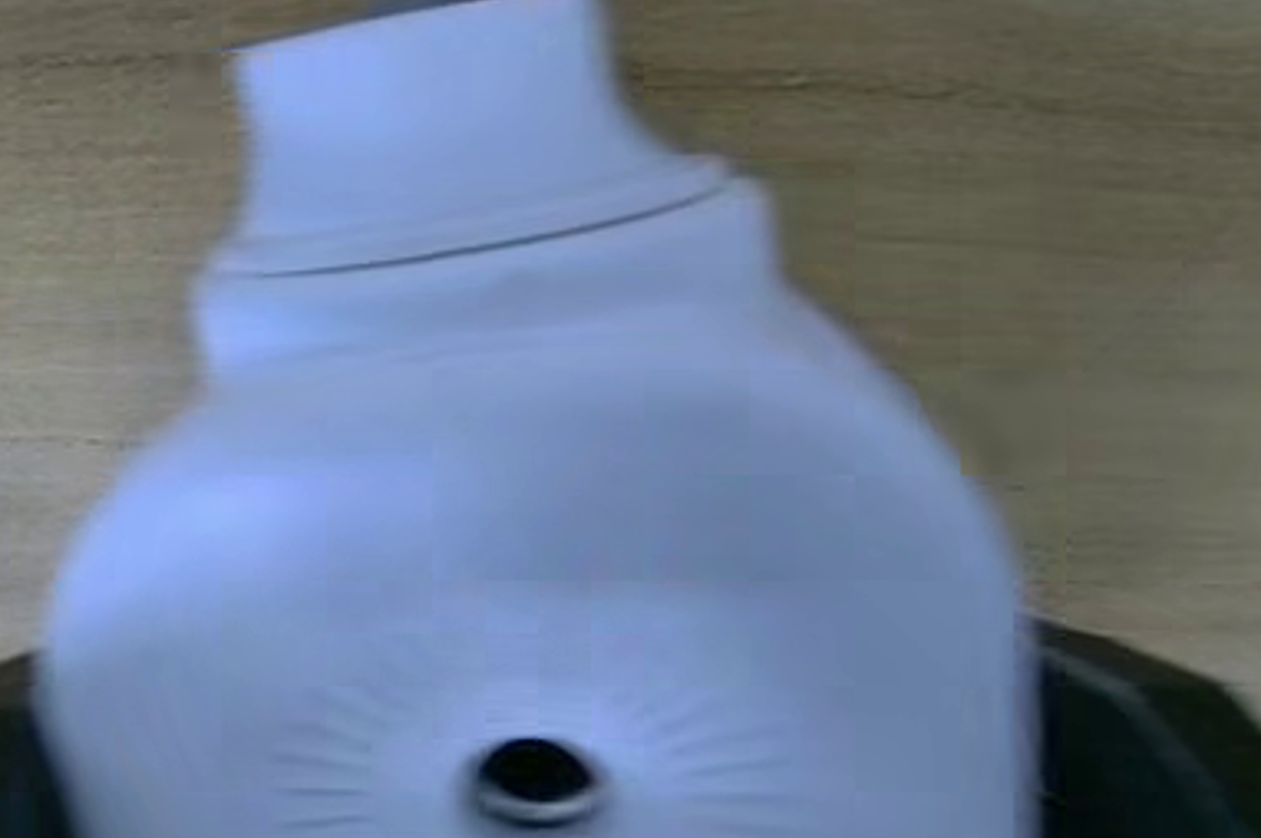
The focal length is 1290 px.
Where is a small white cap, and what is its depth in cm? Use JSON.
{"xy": [457, 130], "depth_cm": 7.6}
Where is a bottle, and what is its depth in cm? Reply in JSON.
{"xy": [539, 684], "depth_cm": 7.4}
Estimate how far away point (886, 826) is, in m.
0.075
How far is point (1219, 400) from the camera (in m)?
0.102
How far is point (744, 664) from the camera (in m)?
0.072
